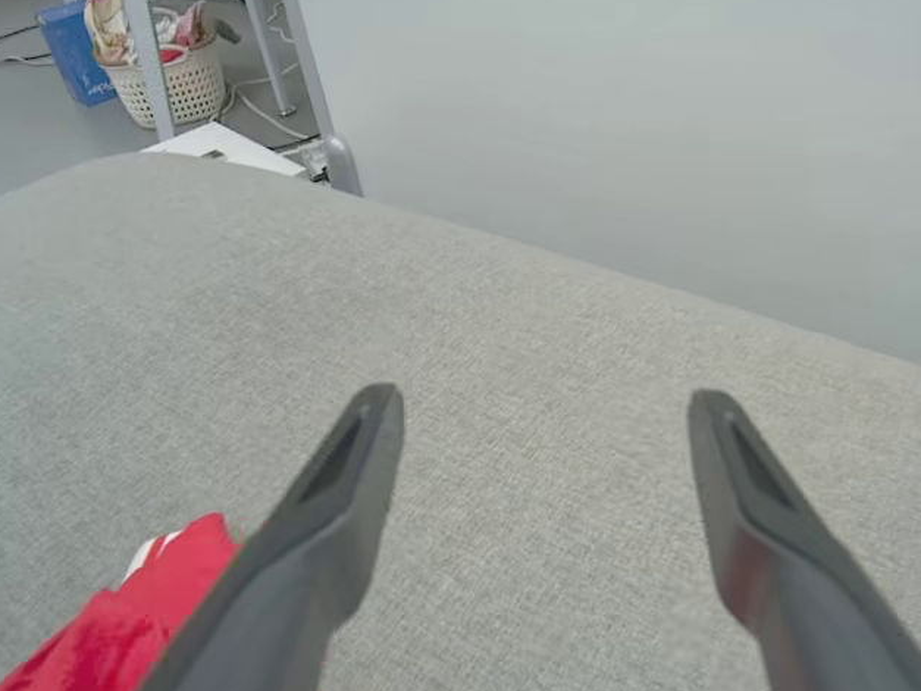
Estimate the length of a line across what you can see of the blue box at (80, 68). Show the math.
Actual size ≈ 22.3 cm
Edges: (59, 6), (93, 105)
Apparent size = √((93 − 59)² + (105 − 6)²) = 105 px
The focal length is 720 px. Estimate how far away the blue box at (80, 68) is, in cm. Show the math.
Distance = focal length × actual size ÷ apparent size = 720 × 22.3 ÷ 105 = 152.9 cm
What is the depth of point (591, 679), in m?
0.230
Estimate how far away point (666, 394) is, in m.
0.325
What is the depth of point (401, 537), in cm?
27.5
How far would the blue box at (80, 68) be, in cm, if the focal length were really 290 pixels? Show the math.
Distance = focal length × actual size ÷ apparent size = 290 × 22.3 ÷ 105 = 61.6 cm
